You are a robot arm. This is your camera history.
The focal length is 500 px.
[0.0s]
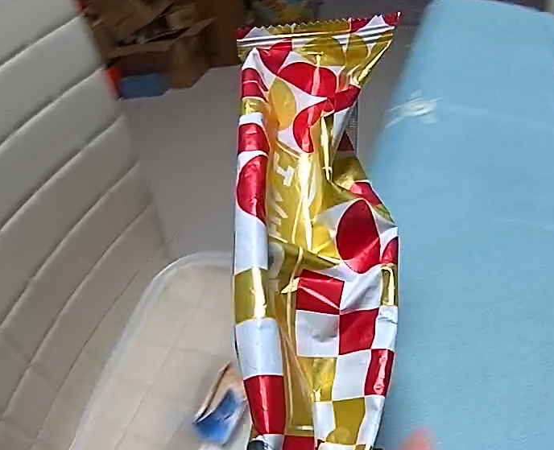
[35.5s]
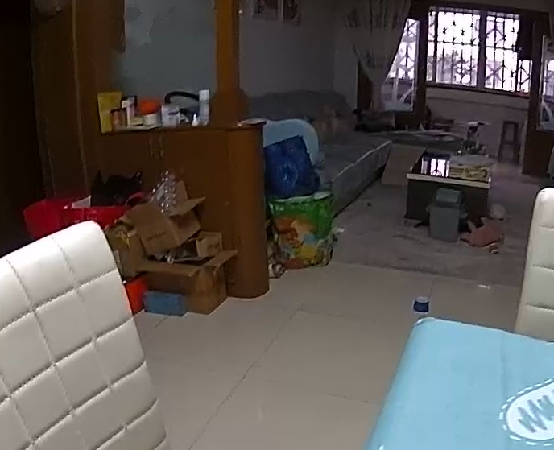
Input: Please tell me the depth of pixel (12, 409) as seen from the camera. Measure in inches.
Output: ~17.4 in.
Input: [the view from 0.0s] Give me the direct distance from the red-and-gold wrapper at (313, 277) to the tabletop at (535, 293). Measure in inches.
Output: ~5.4 in.
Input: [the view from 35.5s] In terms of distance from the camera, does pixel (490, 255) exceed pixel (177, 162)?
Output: Yes.
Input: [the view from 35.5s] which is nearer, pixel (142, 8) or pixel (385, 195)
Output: Pixel (142, 8).
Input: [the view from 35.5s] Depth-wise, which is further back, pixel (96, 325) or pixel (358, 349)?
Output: Pixel (358, 349).
